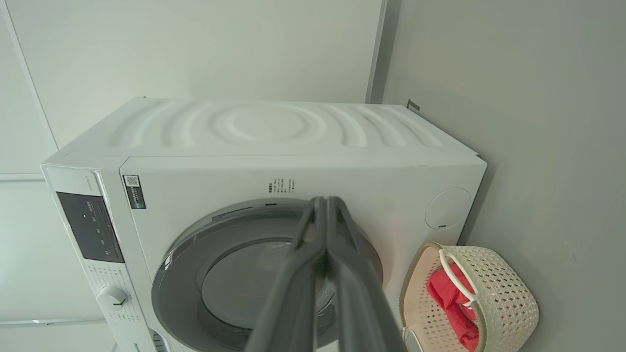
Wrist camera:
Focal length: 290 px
Distance of pixel x=189, y=63 from camera < 430 mm?
Answer: no
Pixel x=261, y=11 — depth? Reply in plain English.
Answer: Roughly 933 mm.
How far is pixel x=331, y=2 to pixel x=181, y=82? Reply in plain English.
Answer: Roughly 528 mm.
Report the depth value at pixel x=181, y=82. Reply in plain English.
Answer: About 958 mm from the camera.
Depth to pixel x=331, y=2, please. Reply in plain English.
Answer: Roughly 958 mm.
distance camera pixel x=169, y=24
Reply in plain English.
Answer: 885 mm.
Which one is closer up, pixel x=315, y=20 or pixel x=174, y=218? Reply in plain English.
Answer: Pixel x=174, y=218 is the nearer one.
